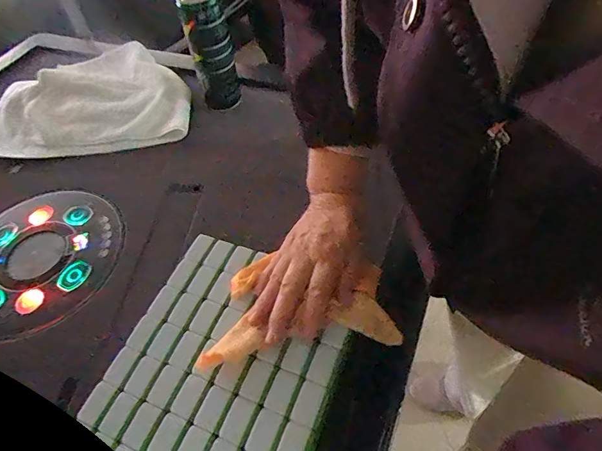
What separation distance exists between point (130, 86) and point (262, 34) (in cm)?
24.9

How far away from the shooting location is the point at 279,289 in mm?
395

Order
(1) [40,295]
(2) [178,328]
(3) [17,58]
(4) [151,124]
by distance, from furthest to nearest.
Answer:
(3) [17,58]
(4) [151,124]
(1) [40,295]
(2) [178,328]

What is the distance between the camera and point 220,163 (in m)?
0.687

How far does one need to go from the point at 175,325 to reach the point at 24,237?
12.18 inches

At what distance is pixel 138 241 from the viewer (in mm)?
553

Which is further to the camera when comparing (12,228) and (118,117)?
(118,117)

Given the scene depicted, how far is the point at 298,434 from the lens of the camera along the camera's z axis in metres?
0.343

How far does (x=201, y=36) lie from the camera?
590 millimetres

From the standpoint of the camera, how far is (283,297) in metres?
0.384

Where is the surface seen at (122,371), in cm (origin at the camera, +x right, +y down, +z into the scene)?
(-16.5, 13.5, 38.6)

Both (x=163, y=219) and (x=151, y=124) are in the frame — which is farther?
(x=151, y=124)

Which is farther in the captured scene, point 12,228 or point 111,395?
point 12,228

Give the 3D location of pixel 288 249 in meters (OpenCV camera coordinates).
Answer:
(-0.012, 0.024, 0.420)

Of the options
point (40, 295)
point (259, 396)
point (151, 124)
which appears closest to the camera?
point (259, 396)

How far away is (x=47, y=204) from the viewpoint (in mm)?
596

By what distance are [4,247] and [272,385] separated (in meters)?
0.435

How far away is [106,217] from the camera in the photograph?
0.571 meters

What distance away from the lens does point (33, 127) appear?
664 millimetres

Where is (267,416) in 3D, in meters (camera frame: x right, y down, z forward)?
(-0.029, 0.160, 0.352)

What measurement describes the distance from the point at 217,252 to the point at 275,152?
30.6 centimetres

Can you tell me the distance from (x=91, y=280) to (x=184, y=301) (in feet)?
0.544

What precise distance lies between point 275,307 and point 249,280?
1.93 inches
